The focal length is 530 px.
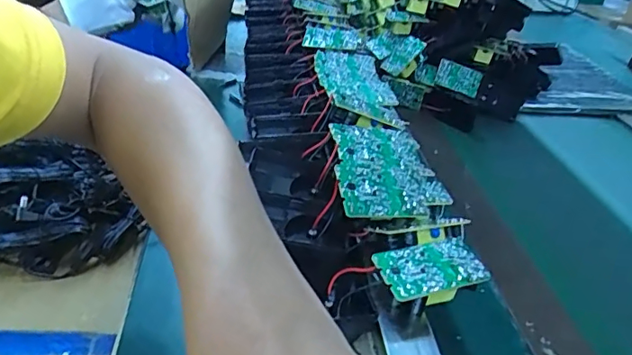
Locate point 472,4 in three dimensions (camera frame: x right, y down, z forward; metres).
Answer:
(0.218, -0.242, 0.737)

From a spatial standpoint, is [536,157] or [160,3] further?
[160,3]

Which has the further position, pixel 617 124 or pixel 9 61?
pixel 617 124

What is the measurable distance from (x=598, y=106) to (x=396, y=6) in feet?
1.092

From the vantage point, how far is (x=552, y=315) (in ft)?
1.323

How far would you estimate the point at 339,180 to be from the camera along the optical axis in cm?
33.0

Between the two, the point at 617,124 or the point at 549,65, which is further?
the point at 549,65

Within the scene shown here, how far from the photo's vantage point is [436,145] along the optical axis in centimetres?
63.7

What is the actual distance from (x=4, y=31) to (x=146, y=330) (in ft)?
0.710

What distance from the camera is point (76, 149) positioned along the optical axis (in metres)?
0.525

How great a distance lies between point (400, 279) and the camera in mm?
303

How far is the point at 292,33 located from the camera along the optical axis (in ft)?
2.164

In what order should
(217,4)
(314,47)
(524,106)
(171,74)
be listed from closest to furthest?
(171,74) → (314,47) → (524,106) → (217,4)

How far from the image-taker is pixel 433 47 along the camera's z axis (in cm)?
72.8

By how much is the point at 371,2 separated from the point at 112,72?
60.4 centimetres

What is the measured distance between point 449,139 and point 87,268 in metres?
0.446

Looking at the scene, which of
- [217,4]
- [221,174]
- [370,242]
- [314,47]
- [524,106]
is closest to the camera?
[221,174]

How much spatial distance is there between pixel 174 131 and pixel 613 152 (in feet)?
2.135

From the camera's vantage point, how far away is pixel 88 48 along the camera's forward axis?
0.993 ft

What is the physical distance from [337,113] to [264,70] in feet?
0.551

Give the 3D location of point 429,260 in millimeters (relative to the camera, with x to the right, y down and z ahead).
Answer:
(69, 50, 318)

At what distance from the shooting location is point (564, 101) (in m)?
0.766

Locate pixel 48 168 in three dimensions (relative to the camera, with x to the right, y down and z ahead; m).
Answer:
(-0.244, -0.008, 0.479)
